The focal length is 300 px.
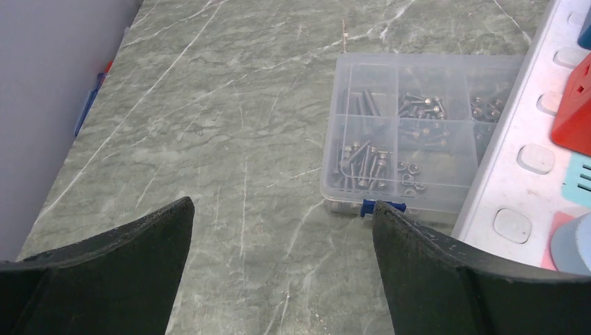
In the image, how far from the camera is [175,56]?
0.354 m

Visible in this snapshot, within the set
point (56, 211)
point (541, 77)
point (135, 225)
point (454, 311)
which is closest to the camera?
point (454, 311)

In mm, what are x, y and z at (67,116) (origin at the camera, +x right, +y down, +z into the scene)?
(-256, -59, 335)

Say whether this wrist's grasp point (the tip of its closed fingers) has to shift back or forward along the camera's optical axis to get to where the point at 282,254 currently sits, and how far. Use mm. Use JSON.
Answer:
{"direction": "forward", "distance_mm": 74}

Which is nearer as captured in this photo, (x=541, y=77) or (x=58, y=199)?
(x=541, y=77)

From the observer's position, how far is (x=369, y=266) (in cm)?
21.2

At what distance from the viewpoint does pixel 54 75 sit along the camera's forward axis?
12.77 inches

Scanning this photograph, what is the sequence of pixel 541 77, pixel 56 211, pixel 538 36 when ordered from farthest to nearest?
1. pixel 56 211
2. pixel 538 36
3. pixel 541 77

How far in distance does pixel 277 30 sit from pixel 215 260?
0.270m

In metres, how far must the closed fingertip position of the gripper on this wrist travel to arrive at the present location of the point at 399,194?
0.083

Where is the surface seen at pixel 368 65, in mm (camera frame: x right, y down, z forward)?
(61, -85, 247)

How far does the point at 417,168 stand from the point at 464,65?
103mm

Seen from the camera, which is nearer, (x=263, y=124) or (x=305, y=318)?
(x=305, y=318)

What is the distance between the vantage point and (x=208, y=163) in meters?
0.272

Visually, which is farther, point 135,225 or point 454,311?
point 135,225

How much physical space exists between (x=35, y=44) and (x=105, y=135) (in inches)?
4.62

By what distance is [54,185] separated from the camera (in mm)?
281

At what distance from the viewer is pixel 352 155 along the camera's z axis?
0.686ft

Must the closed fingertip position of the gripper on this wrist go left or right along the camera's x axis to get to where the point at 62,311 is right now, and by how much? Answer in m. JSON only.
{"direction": "left", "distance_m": 0.045}

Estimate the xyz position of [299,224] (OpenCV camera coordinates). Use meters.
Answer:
(0.004, 0.042, 0.233)

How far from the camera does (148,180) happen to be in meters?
0.271

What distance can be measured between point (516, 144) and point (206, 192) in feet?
0.722

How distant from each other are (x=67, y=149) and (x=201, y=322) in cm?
25.3

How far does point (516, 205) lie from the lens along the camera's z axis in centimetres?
14.4

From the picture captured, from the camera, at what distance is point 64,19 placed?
0.341m

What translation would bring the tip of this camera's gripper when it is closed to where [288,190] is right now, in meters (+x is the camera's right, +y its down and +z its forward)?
(0.001, 0.000, 0.100)

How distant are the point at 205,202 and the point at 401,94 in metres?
0.187
